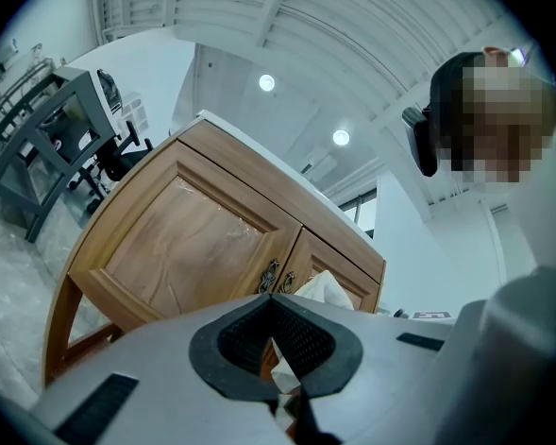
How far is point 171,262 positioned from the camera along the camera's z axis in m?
0.16

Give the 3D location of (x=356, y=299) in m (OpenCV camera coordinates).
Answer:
(0.178, 0.171, 0.279)

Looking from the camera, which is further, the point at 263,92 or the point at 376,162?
the point at 376,162

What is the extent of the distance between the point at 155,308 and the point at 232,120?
616.3 centimetres

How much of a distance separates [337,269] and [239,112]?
19.226 feet

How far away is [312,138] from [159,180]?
5.44 m

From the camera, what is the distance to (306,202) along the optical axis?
0.919 feet

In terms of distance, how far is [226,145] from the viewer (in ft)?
0.78

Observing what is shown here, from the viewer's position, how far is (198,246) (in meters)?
0.18

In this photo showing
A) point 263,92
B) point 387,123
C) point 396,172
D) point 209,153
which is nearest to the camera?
point 209,153

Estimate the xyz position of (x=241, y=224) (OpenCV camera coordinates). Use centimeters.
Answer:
(-5.7, 0.3, 21.8)

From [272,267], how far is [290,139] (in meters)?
5.50

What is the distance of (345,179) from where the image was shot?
203.90 inches

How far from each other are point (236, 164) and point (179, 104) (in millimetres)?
6495

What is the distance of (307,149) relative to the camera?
501.7 centimetres

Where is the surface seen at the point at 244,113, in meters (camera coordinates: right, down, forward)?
(-1.116, -3.854, 4.256)

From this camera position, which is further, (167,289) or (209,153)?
(209,153)

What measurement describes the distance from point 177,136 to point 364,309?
1.733ft

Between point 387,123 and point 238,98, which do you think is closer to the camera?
point 387,123

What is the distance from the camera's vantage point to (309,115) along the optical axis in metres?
3.81

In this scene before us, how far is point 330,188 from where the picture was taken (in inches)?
232.49

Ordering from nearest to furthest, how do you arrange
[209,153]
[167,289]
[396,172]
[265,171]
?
1. [167,289]
2. [209,153]
3. [265,171]
4. [396,172]

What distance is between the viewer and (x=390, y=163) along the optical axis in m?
1.92
